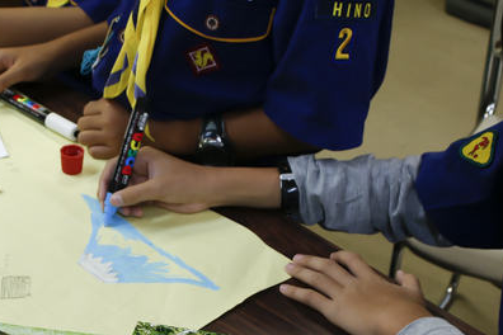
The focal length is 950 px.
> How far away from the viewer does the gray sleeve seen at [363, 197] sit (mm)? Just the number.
1041
